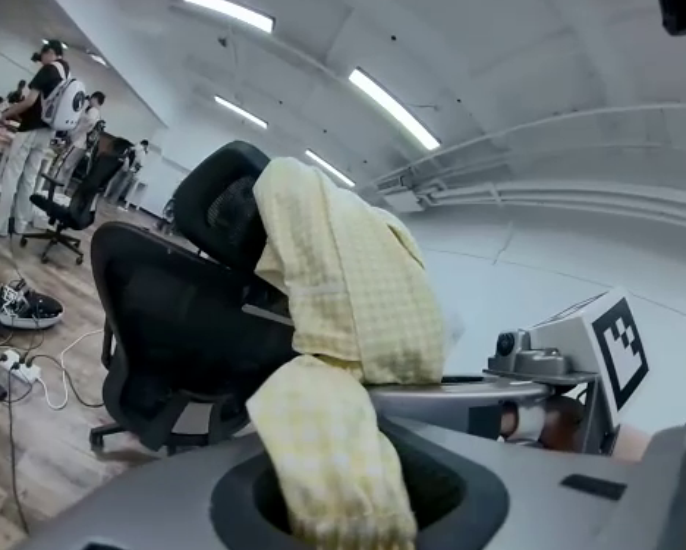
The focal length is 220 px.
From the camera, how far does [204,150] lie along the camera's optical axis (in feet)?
14.21

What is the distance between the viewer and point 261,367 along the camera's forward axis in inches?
18.52

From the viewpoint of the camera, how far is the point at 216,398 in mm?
421

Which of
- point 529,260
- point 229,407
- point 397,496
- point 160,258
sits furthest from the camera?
point 529,260

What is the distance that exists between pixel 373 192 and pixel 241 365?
5.15 meters

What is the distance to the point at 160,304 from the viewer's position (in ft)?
0.89

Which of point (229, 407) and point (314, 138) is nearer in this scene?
point (229, 407)

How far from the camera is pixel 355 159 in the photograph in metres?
4.68

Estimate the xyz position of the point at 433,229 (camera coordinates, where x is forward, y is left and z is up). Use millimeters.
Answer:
(3714, -1558, 823)

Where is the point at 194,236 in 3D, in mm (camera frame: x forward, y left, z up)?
(249, 183, 52)

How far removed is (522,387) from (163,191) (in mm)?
6256

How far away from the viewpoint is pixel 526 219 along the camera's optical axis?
7.400ft

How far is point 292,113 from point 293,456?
17.884 ft

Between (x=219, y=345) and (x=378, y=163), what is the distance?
4.69 m

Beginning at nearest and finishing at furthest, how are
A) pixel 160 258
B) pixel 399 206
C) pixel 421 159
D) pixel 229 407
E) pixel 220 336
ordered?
pixel 160 258 → pixel 220 336 → pixel 229 407 → pixel 421 159 → pixel 399 206

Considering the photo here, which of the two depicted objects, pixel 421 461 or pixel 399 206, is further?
pixel 399 206

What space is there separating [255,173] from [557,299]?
2519 mm

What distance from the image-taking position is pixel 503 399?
0.08m

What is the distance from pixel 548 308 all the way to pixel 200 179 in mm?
2539

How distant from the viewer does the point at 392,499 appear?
0.06 m

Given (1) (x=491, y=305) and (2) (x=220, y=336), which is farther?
(1) (x=491, y=305)

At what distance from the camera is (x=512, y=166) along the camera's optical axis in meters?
2.42

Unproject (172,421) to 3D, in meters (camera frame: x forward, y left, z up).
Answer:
(0.398, 0.435, -0.347)
